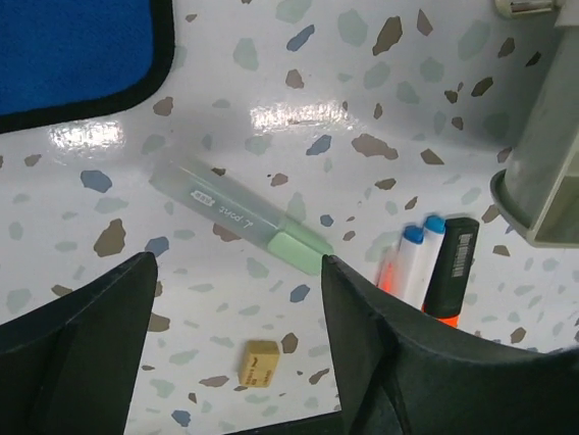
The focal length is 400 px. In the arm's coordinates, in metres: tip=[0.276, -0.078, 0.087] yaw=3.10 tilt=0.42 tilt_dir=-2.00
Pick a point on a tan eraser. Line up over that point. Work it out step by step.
Tan eraser: pixel (259, 364)
Going straight down, the gripper lands at: (220, 185)
Error right in the image: about 0.024 m
Error up in the image: about -0.136 m
Image right, in the arm's axes = (cos(yaw), sin(yaw)) = (cos(3.10), sin(3.10)) = (-0.999, 0.042)
Image up, in the arm's axes = (-sin(yaw), cos(yaw)) = (-0.042, -0.999)
Move = error right * image right + error up * image up = 0.024 * (-0.999, 0.042) + (-0.136) * (-0.042, -0.999) = (-0.018, 0.137) m
Goal = tip + move = (0.276, -0.078) + (-0.018, 0.137) = (0.258, 0.059) m
Length of the move = sqrt((-0.018)^2 + 0.137^2) = 0.138 m
Already lined up (within 0.02 m)? 0.138 >= 0.02, so no
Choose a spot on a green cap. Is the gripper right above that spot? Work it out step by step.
Green cap: pixel (300, 249)
Going straight down, the gripper lands at: (220, 185)
Error right in the image: about 0.045 m
Error up in the image: about -0.042 m
Image right, in the arm's axes = (cos(yaw), sin(yaw)) = (cos(3.10), sin(3.10)) = (-0.999, 0.042)
Image up, in the arm's axes = (-sin(yaw), cos(yaw)) = (-0.042, -0.999)
Move = error right * image right + error up * image up = 0.045 * (-0.999, 0.042) + (-0.042) * (-0.042, -0.999) = (-0.043, 0.044) m
Goal = tip + move = (0.276, -0.078) + (-0.043, 0.044) = (0.233, -0.034) m
Length of the move = sqrt((-0.043)^2 + 0.044^2) = 0.062 m
Lined up (within 0.02 m)? 0.062 >= 0.02, so no
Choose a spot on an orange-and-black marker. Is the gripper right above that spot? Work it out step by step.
Orange-and-black marker: pixel (449, 272)
Going straight down, the gripper lands at: (220, 185)
Error right in the image: about 0.151 m
Error up in the image: about -0.075 m
Image right, in the arm's axes = (cos(yaw), sin(yaw)) = (cos(3.10), sin(3.10)) = (-0.999, 0.042)
Image up, in the arm's axes = (-sin(yaw), cos(yaw)) = (-0.042, -0.999)
Move = error right * image right + error up * image up = 0.151 * (-0.999, 0.042) + (-0.075) * (-0.042, -0.999) = (-0.148, 0.081) m
Goal = tip + move = (0.276, -0.078) + (-0.148, 0.081) = (0.128, 0.003) m
Length of the move = sqrt((-0.148)^2 + 0.081^2) = 0.169 m
Lined up (within 0.02 m)? 0.169 >= 0.02, so no
